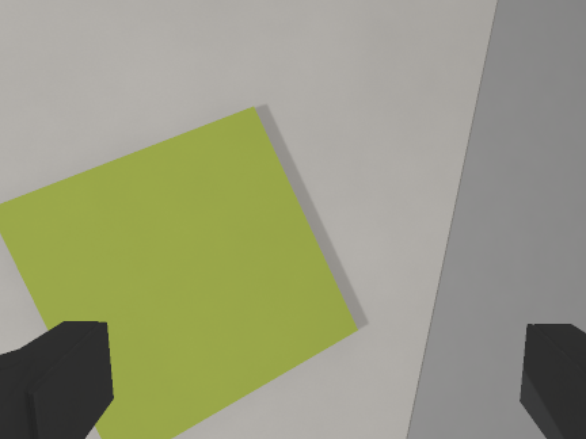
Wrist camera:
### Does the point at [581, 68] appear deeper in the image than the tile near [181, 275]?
yep

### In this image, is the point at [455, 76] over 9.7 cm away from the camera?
yep

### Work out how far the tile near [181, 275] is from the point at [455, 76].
16.2 cm

